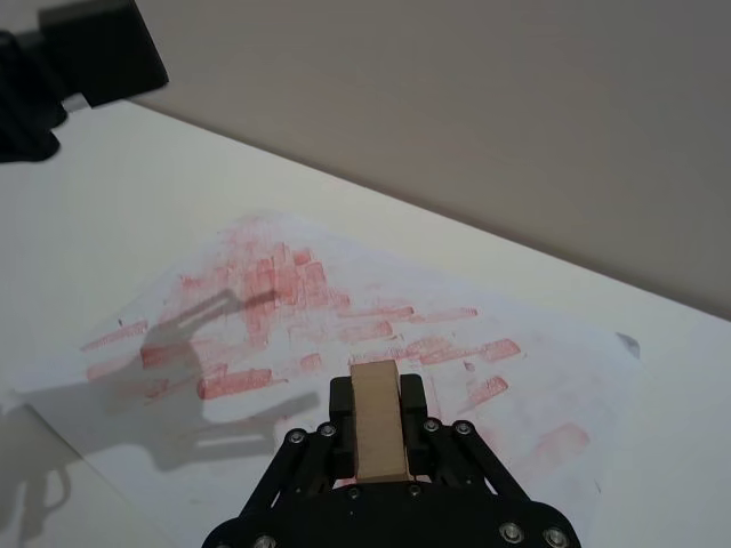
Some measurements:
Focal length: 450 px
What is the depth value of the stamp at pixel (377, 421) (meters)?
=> 0.155 meters
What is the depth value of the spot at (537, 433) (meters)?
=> 0.215 meters
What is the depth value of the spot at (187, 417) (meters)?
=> 0.243 meters
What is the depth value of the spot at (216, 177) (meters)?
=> 0.402 meters
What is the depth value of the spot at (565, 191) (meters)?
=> 0.274 meters
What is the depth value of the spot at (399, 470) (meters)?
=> 0.143 meters
